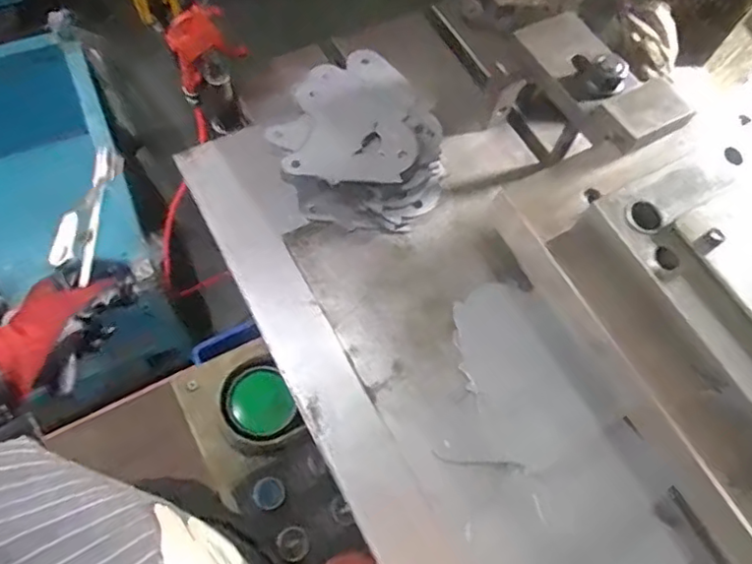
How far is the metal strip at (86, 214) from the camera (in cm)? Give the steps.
Edges: (110, 148), (70, 283)
Real size ≈ 14.4 cm
Size in the image = √((110 − 70)² + (283 − 148)²) = 141 px
Focal length ≈ 590 px
Distance from the camera = focal length × real size / size in the image = 590 × 14.4 / 141 = 60.3 cm
